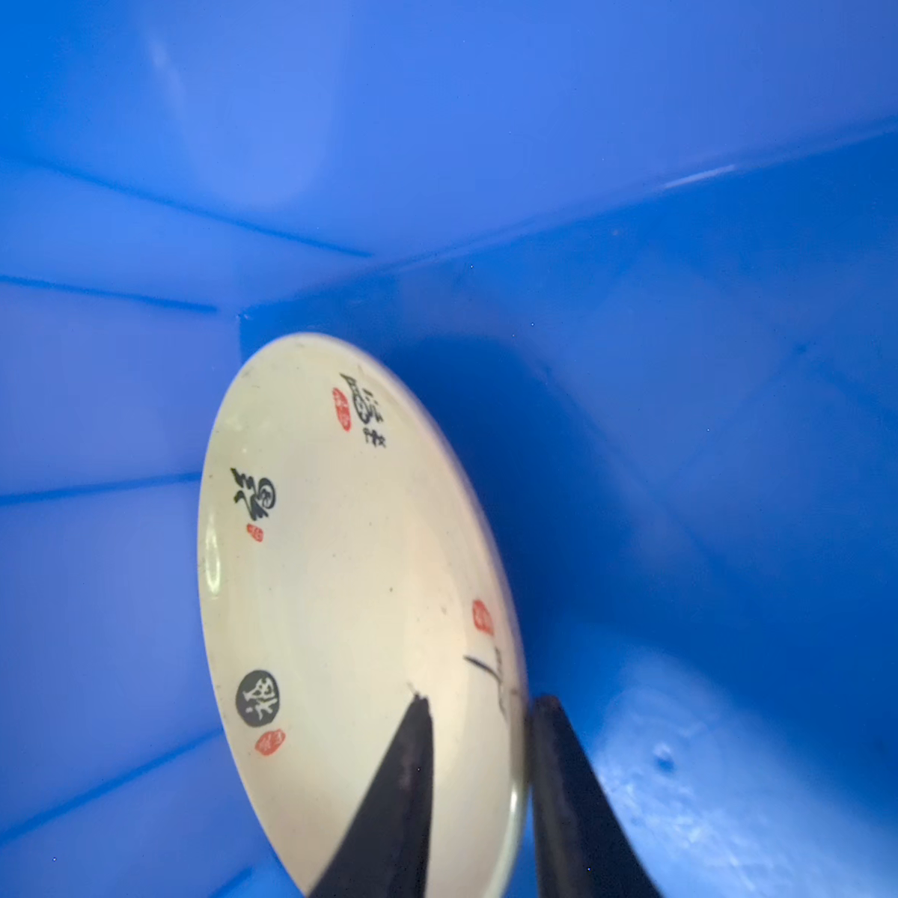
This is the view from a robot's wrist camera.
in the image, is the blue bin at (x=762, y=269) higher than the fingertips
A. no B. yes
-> B.
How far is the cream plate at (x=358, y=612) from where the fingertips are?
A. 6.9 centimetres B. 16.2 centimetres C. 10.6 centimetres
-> A.
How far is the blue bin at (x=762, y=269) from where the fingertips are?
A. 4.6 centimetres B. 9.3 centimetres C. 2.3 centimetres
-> B.
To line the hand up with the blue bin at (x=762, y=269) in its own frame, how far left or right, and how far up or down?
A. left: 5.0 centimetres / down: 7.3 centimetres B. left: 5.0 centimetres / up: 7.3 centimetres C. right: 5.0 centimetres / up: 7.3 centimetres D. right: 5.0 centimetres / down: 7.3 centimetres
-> C.
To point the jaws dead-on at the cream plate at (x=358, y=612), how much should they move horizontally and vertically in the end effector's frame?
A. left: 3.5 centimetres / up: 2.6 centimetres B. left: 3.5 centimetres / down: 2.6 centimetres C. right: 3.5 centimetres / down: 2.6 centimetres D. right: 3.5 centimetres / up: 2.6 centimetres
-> B.
